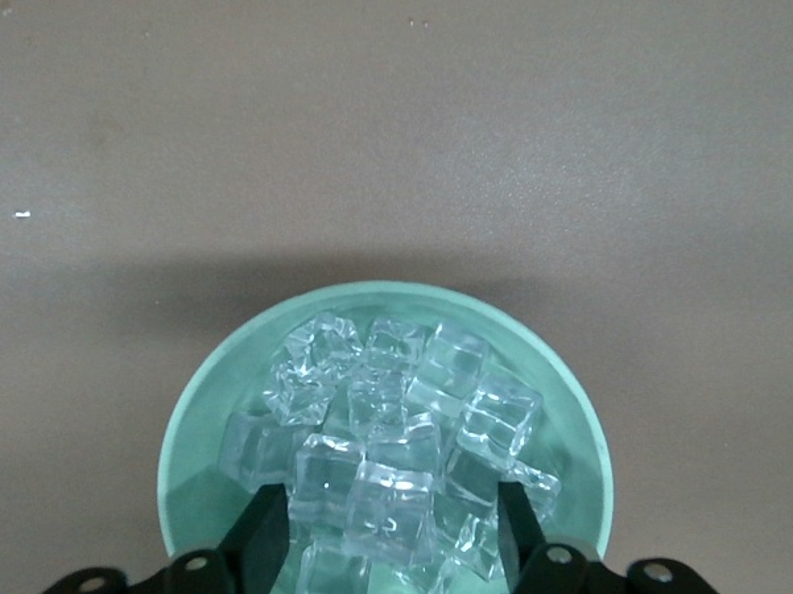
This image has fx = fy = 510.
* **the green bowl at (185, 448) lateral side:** Left.
